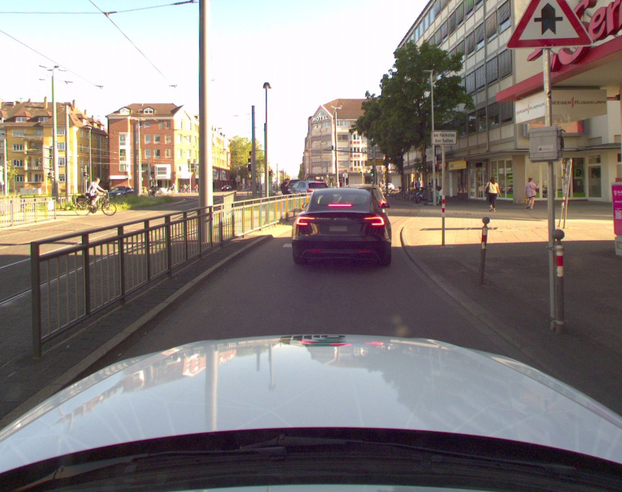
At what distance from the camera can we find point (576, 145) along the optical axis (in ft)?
81.2

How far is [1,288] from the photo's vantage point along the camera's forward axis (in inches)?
230

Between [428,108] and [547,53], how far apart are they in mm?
24262

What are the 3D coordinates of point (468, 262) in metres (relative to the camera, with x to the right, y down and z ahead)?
(2.85, 0.27, 7.49)

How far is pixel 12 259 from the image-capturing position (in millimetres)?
8077

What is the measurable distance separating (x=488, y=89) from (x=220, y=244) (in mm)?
26283

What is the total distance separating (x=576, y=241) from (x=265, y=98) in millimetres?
9383

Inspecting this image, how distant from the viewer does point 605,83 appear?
7639mm

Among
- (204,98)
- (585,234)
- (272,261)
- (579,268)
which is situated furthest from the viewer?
(585,234)

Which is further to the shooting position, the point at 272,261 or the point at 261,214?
the point at 261,214

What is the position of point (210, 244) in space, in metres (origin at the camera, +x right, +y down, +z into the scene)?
(-2.06, -0.06, 8.30)

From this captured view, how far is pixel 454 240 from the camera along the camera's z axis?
1036 centimetres

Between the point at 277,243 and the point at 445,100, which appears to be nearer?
the point at 277,243

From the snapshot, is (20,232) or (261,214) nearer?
(261,214)

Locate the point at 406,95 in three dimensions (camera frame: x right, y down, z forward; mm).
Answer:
(6523, -10116, 26312)

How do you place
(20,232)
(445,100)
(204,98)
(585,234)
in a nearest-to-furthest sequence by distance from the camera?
(204,98) < (585,234) < (20,232) < (445,100)

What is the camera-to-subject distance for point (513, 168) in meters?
25.1

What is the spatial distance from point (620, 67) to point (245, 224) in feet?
27.5

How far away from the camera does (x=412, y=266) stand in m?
7.62

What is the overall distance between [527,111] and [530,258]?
3.26m

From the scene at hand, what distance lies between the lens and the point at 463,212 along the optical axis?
19.7 m

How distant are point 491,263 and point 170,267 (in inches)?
214

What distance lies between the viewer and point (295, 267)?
7.20 m
